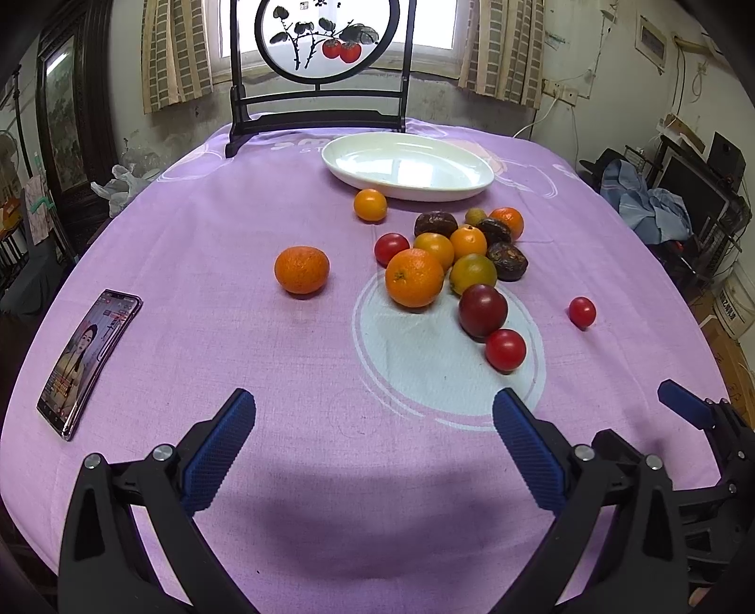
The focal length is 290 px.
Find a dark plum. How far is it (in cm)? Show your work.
Pixel: (482, 310)
Edges: (465, 290), (497, 330)
Apparent span = sqrt((497 - 465)^2 + (330 - 290)^2) = 51 px
Actual span ≈ 3.7 cm
Depth = focal length * actual span / apparent span = 290 * 3.7 / 51 = 21.0 cm
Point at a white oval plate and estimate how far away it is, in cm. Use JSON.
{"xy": [407, 165], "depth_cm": 42.0}
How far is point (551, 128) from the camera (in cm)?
94.0
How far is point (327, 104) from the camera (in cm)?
95.2
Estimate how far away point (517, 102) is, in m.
0.782
